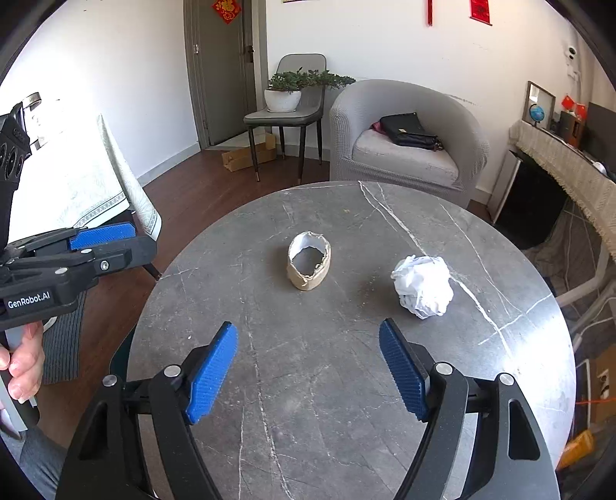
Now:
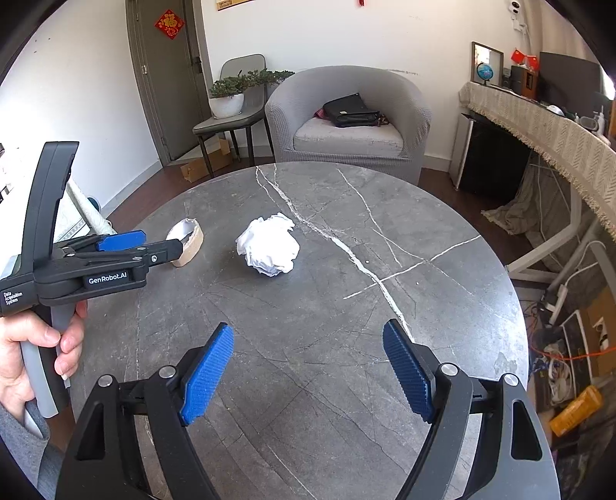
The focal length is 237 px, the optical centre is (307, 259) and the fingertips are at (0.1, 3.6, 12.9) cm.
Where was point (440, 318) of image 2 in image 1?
[535, 366]
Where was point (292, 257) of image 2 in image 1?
[447, 304]
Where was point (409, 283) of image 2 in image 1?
[516, 333]
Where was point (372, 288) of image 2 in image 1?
[494, 336]
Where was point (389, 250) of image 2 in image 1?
[500, 301]
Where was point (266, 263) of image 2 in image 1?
[432, 308]
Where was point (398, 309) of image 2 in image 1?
[512, 356]
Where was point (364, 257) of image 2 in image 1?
[486, 306]
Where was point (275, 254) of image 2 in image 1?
[441, 300]
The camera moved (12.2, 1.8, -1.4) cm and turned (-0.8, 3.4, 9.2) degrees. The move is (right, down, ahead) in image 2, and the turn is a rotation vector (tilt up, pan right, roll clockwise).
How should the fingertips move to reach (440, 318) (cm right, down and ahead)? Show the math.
In image 1: (535, 366)
Lens distortion: too large to triangulate
Estimated depth ≈ 15.8 cm
Right of the camera ≈ 10.3 cm
Down from the camera ≈ 4.6 cm
From the fingertips = (right, down, depth) − fingertips = (10.3, 4.6, 15.8) − (0.1, 3.6, 12.9) = (10.2, 1.0, 2.9) cm
Between the fingers? no
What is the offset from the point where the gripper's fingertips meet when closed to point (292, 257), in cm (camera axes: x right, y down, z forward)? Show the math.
In image 1: (447, 304)
Lens distortion: too large to triangulate
Estimated depth ≈ 19.0 cm
Right of the camera = (x − centre x) × depth / focal length = (292 − 307) × 19.0 / 237 = -1.2 cm
Down from the camera = (y − centre y) × depth / focal length = (257 − 259) × 19.0 / 237 = -0.2 cm
From the fingertips = (right, down, depth) − fingertips = (-1.2, -0.2, 19.0) − (0.1, 3.6, 12.9) = (-1.3, -3.8, 6.1) cm
Between the fingers? no
